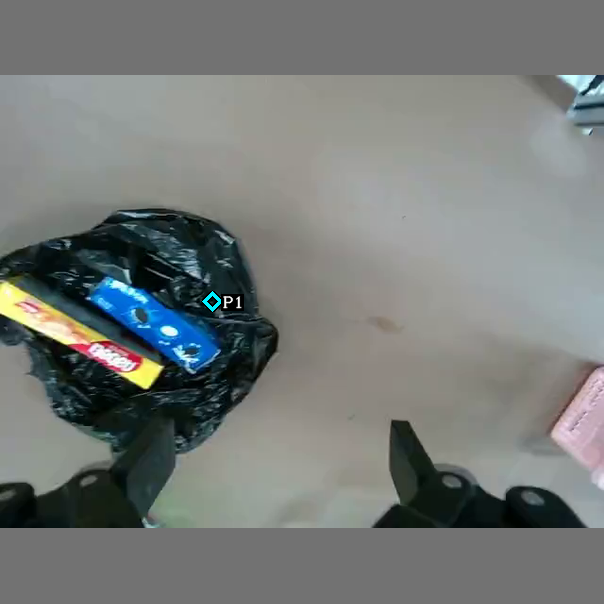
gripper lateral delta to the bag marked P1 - Left: 11.2 centimetres
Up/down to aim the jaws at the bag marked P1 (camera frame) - Up
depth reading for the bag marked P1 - 46.4 centimetres
